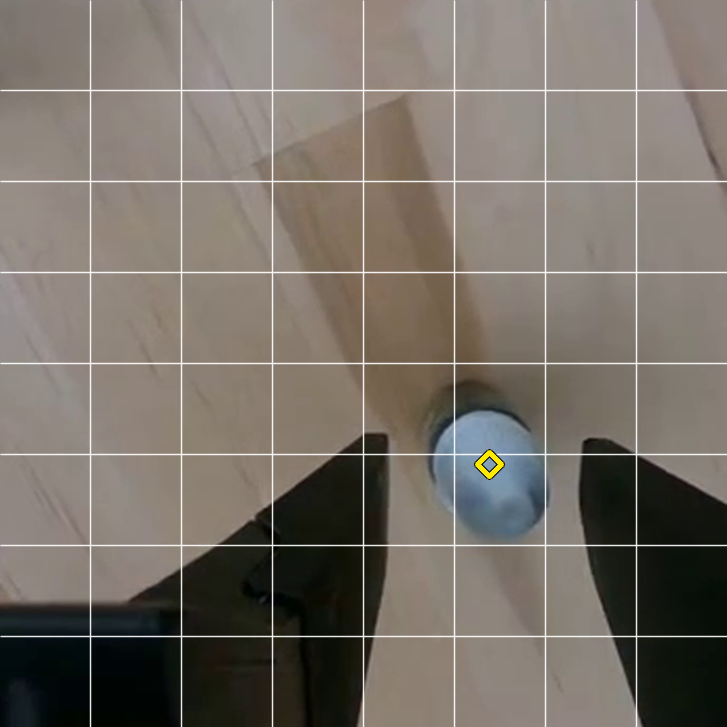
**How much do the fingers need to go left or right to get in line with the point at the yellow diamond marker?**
0.1 in left

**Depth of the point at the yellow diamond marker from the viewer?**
3.8 in

